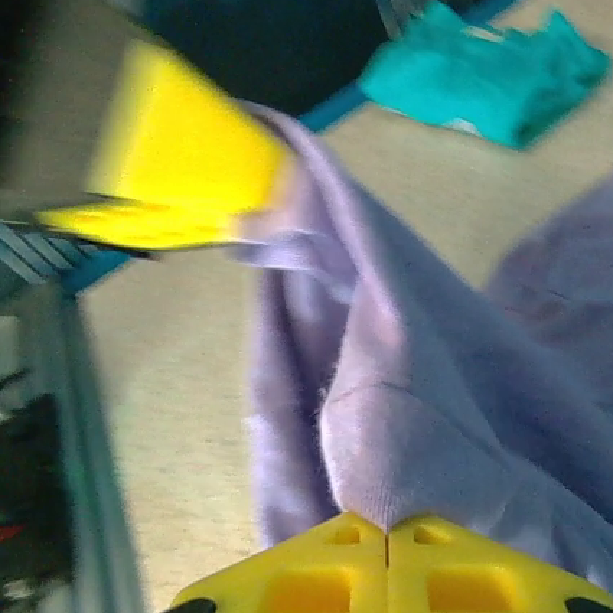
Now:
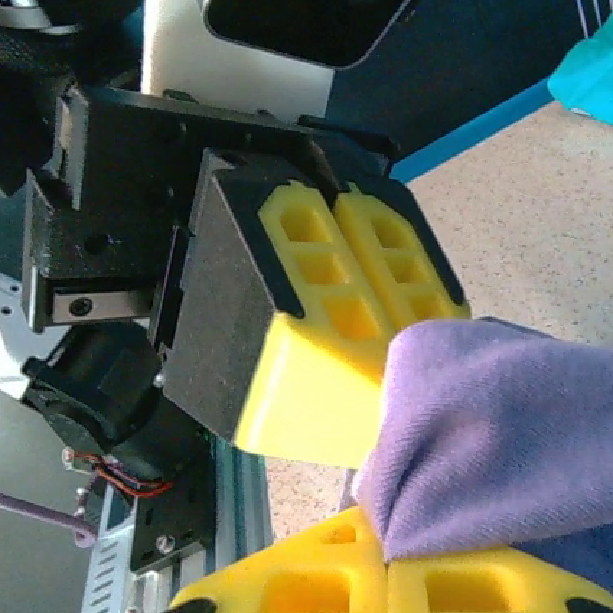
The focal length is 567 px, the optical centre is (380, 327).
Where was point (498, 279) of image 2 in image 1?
hidden
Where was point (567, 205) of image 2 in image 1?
[390, 199]
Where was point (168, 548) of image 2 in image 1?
[20, 593]
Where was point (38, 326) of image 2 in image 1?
moved
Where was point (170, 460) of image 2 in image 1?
[13, 502]
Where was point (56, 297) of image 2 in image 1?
moved
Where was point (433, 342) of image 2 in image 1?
moved
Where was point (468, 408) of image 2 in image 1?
moved
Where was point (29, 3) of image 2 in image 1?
out of view
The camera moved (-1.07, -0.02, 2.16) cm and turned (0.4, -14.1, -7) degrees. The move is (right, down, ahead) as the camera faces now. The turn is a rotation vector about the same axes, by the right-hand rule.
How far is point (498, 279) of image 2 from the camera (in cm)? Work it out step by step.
Same point in image 1: hidden, so can't triangulate
Depth ≈ 46.5 cm
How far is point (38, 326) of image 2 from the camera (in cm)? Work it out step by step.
Same point in image 1: it moved, so can't triangulate
Depth ≈ 14.0 cm
